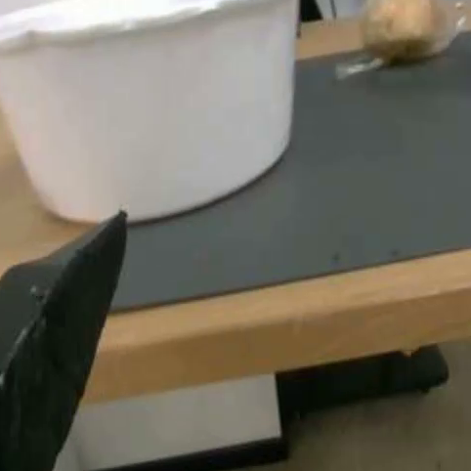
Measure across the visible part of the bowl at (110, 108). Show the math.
True span ≈ 18.1 cm
Endpoints: (9, 132), (294, 66)
Apparent span = √((294 − 9)² + (132 − 66)²) = 293 px
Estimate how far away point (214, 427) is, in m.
1.135
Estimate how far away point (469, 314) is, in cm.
21.7
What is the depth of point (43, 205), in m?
0.339
